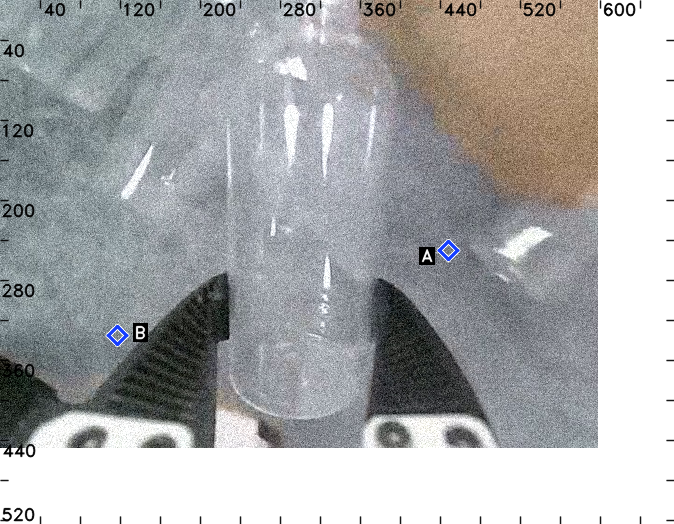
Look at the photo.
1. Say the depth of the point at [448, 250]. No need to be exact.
Roughly 0.22 m
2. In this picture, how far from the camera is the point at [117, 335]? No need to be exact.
Roughly 0.21 m
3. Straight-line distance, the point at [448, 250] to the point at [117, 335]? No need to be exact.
Roughly 0.17 m
